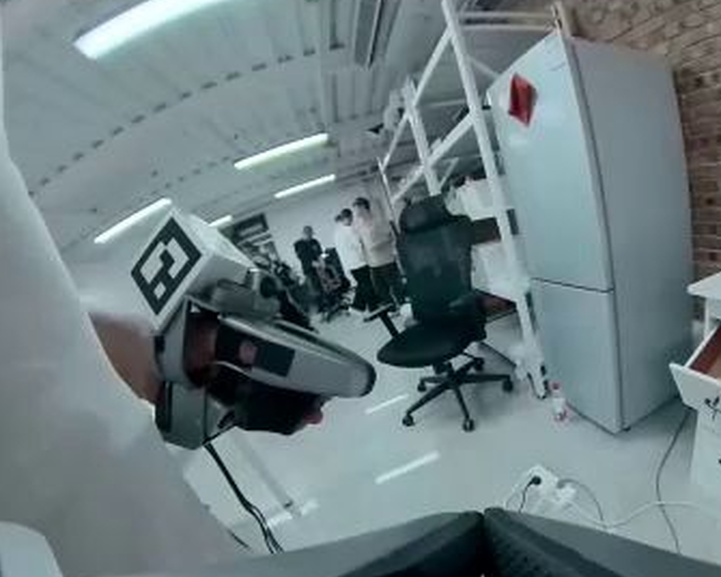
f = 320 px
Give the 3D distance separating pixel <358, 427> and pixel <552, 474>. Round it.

133 centimeters

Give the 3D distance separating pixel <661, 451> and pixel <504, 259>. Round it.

131 centimeters

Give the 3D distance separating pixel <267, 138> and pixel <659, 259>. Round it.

534 centimeters

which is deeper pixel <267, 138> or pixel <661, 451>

pixel <267, 138>

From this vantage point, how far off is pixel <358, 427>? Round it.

209 centimeters

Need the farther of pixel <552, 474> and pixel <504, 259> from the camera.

pixel <504, 259>

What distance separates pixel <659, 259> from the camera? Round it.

94 centimeters

